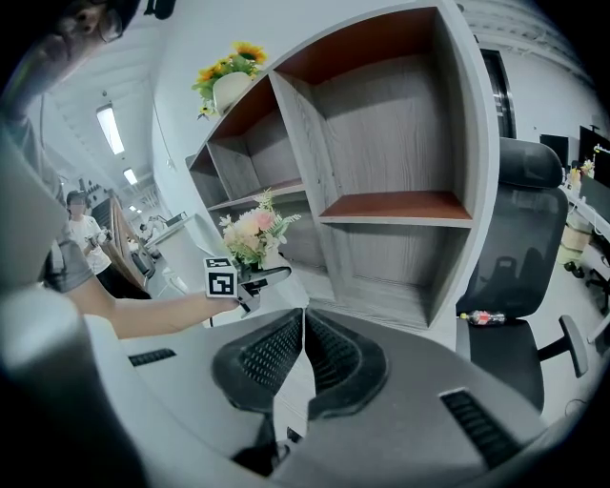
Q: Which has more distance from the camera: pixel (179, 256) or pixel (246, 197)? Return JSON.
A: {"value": "pixel (179, 256)"}
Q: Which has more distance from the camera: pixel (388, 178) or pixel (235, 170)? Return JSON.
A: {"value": "pixel (235, 170)"}
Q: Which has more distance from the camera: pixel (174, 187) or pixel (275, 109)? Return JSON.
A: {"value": "pixel (174, 187)"}
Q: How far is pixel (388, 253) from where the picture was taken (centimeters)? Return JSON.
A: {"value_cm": 34.3}
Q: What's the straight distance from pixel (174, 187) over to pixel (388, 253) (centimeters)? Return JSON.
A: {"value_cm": 213.7}
